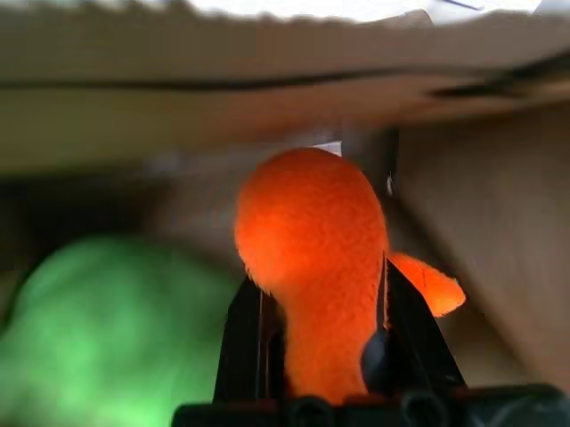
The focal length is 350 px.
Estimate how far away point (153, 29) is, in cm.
6.3
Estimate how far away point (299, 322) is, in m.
0.068
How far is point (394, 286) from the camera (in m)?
0.078
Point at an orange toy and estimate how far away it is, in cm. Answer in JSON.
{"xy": [312, 237], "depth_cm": 7.4}
